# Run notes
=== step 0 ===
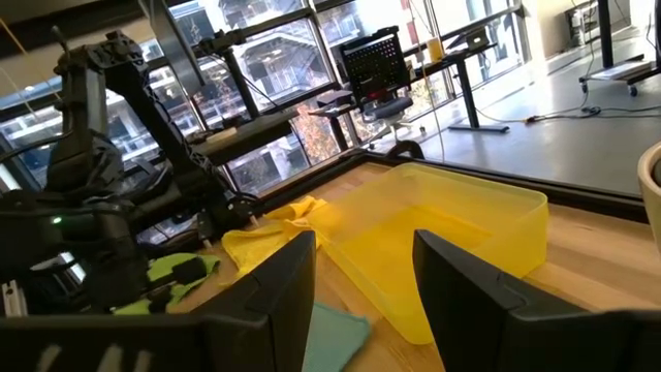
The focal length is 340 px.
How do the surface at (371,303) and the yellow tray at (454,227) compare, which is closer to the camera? The surface at (371,303).
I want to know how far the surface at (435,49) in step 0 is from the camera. 2.46m.
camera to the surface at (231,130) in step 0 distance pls 1.19m.
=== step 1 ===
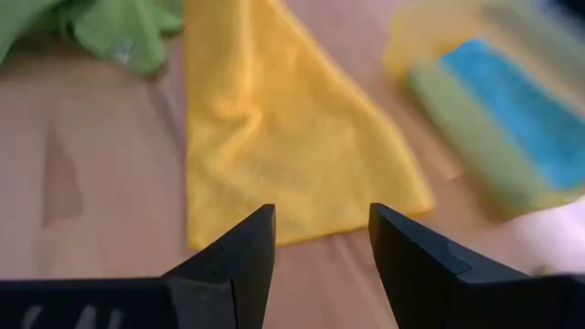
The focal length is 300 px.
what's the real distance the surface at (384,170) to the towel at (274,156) 0.11m.
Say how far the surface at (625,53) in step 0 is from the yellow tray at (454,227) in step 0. 3.78m.
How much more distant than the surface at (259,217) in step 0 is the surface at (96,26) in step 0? 1.73m.
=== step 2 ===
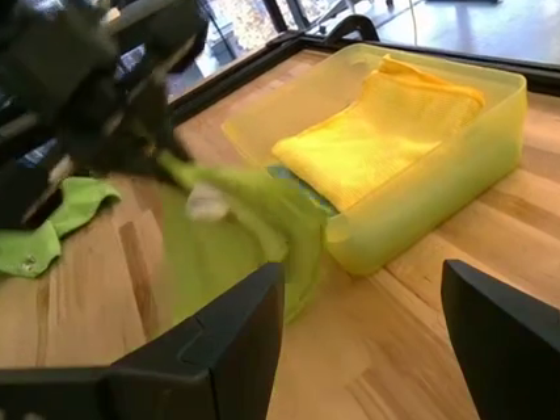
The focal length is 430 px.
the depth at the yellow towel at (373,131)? 0.39m.
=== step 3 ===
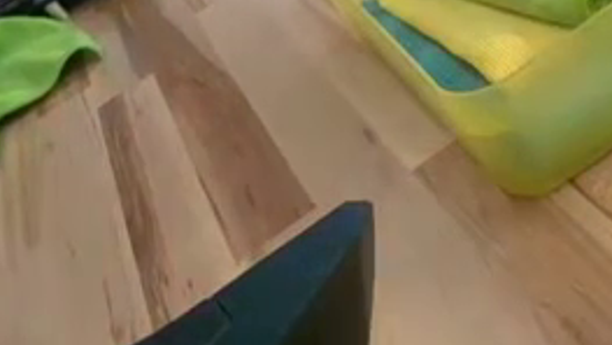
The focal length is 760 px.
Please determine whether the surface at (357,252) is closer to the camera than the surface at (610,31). Yes.
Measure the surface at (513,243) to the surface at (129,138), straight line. 0.28m.
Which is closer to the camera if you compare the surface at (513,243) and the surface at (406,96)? The surface at (513,243).
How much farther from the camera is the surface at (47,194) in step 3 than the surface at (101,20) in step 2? 0.22m.
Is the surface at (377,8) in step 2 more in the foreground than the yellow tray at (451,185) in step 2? No.
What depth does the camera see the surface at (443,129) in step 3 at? 0.35m.
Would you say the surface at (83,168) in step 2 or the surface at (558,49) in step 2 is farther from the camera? The surface at (558,49) in step 2.
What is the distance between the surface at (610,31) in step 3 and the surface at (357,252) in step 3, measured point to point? 0.19m.
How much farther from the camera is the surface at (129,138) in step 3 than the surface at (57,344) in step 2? 0.08m.
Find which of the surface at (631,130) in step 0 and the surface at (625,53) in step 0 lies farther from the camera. The surface at (625,53) in step 0.
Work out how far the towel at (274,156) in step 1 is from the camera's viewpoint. 0.29m.
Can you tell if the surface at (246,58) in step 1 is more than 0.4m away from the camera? No.
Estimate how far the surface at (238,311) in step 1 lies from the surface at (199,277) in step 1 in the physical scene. 0.01m.
